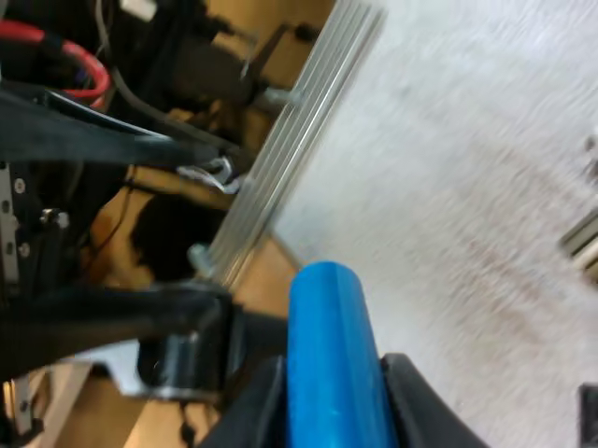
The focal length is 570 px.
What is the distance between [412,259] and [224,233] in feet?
1.012

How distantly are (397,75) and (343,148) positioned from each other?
0.294ft

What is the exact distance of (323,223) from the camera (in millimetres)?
574

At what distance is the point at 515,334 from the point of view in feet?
1.223

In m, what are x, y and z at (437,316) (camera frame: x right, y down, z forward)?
(0.099, 0.063, 0.427)

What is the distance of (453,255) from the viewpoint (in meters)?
0.429

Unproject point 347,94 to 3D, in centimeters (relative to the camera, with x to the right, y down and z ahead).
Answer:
(4.3, -14.4, 59.4)

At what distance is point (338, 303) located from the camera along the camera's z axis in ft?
0.368

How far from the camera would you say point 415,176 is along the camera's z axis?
482mm

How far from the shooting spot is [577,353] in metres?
0.337

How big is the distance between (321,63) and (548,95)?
287 mm

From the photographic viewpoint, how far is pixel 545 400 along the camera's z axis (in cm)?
34.6

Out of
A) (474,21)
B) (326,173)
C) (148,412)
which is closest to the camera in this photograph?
(474,21)

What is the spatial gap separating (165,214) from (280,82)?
0.687 m

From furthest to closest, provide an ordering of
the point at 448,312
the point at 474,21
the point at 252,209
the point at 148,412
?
the point at 148,412 > the point at 252,209 > the point at 474,21 > the point at 448,312

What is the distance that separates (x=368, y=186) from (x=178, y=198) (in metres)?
1.758

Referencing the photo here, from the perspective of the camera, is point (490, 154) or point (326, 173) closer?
point (490, 154)

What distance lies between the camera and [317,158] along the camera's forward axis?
613 millimetres

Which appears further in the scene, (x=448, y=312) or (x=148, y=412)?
(x=148, y=412)

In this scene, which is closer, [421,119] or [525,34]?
[525,34]

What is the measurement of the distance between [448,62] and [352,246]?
0.594 ft

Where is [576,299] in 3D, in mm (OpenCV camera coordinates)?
(163, 40, 346)

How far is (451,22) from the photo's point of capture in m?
0.492
